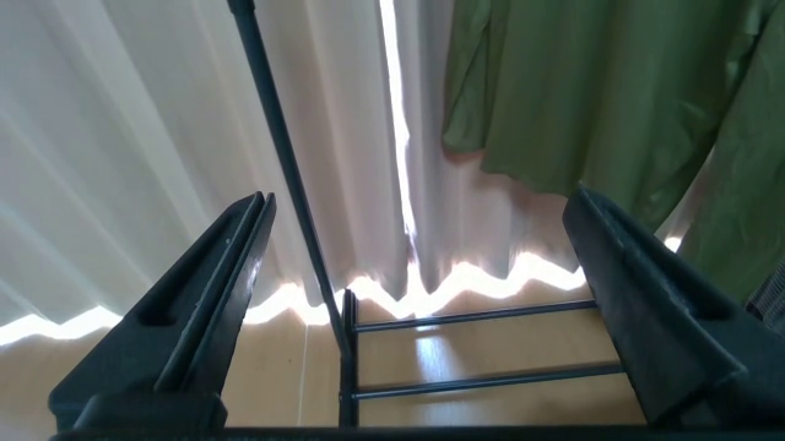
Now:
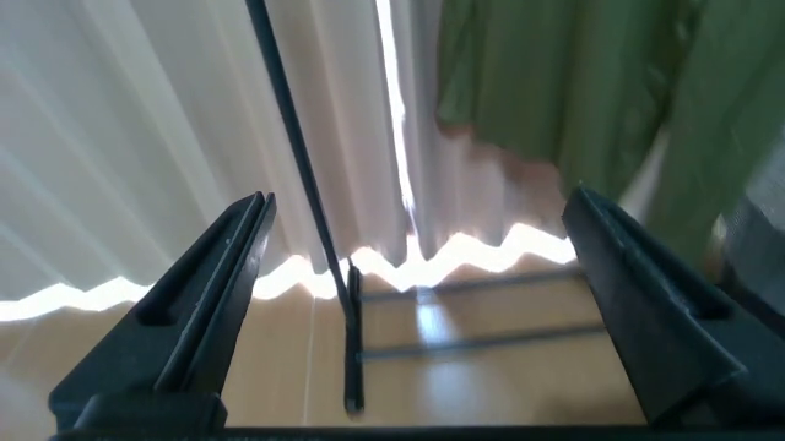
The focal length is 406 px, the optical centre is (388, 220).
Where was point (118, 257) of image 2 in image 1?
[97, 285]
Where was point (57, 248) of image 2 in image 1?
[28, 273]
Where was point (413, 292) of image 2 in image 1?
[412, 321]
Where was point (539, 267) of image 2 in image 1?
[545, 295]
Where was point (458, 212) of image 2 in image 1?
[461, 239]
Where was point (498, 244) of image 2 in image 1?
[504, 276]
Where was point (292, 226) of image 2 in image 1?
[284, 248]
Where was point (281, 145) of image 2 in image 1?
[274, 169]
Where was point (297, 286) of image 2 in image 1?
[289, 311]
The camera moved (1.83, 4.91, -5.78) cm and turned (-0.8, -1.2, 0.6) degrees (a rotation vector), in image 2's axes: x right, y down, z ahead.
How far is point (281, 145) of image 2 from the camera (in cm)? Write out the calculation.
Match in image 1: (274, 169)
Lens distortion: small
Corrected for the turn = (274, 169) rotated by (0.8, 1.2, -0.6) degrees = (282, 165)
Shift in y = 165 - 145 = 20 px
Pixels from centre = 165 - 220 = -55 px
Depth = (focal length * move down - pixels from centre * move ahead) / shift = (406 * 4.91 - (-55) * (-5.78)) / 20 = (1993.46 - 317.9) / 20 = 1675.56 / 20 = 83.8 cm
